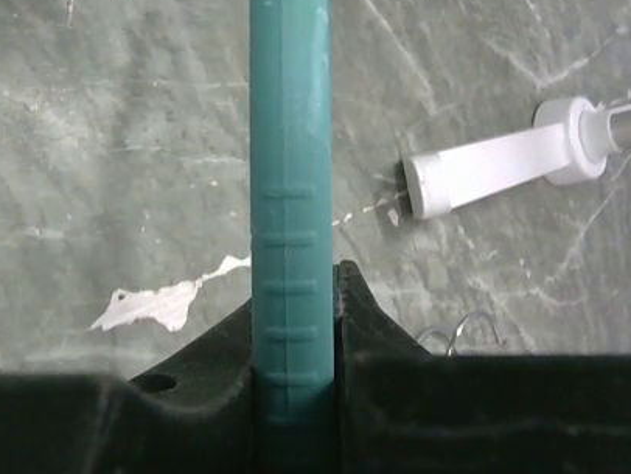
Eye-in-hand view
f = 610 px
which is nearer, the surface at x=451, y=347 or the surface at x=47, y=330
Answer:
the surface at x=47, y=330
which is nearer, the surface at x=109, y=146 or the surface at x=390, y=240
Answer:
the surface at x=109, y=146
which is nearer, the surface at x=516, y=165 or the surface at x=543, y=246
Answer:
the surface at x=516, y=165
